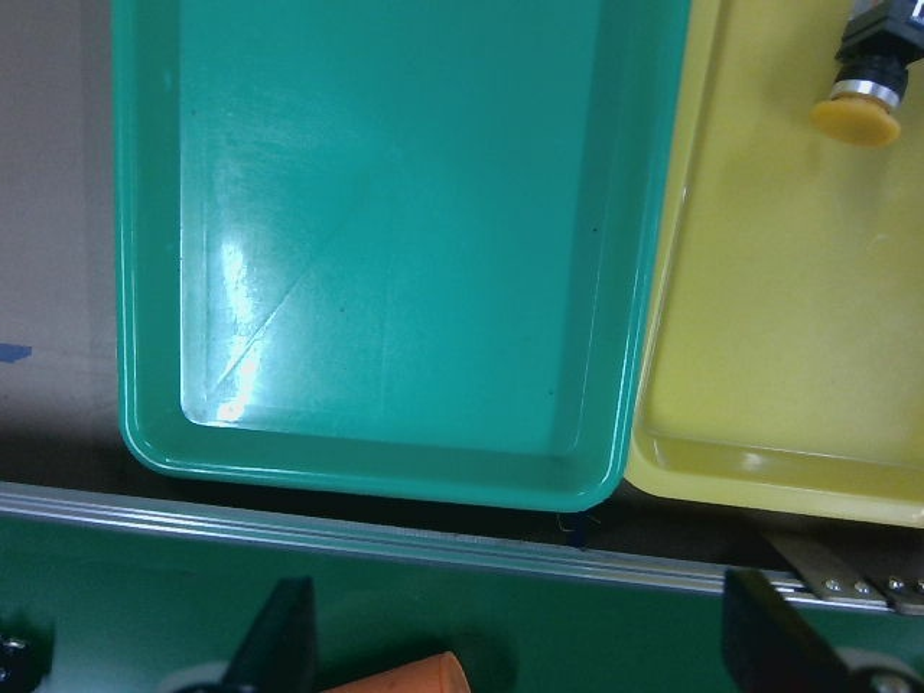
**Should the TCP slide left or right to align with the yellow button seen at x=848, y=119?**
Right.

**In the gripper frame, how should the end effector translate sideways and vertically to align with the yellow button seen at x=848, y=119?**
156 mm to the right, then 142 mm up.

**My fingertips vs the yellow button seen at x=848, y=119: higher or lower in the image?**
Lower.

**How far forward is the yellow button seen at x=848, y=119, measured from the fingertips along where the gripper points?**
151 mm.

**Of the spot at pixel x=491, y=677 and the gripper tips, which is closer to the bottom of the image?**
The spot at pixel x=491, y=677.

